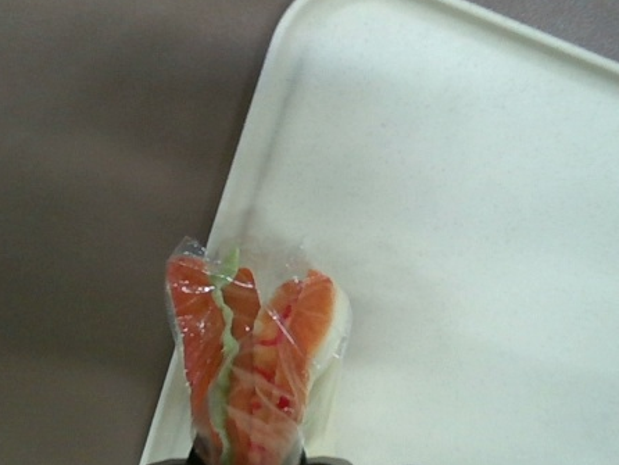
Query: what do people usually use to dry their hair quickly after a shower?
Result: a hair dryer
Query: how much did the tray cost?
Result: i can't tell the price from a photo.
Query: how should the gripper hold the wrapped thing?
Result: grip it gently so it doesn't get squashed and the thin wrapping doesn't tear.
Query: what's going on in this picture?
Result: a clear plastic-wrapped item with orange, green and white parts, which looks like a sandwich, is at the bottom edge of a pale tray on a brownish-grey surface.
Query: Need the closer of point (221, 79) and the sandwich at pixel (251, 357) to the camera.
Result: Of the sandwich at pixel (251, 357) and point (221, 79), the one nearer the lens is the sandwich at pixel (251, 357).
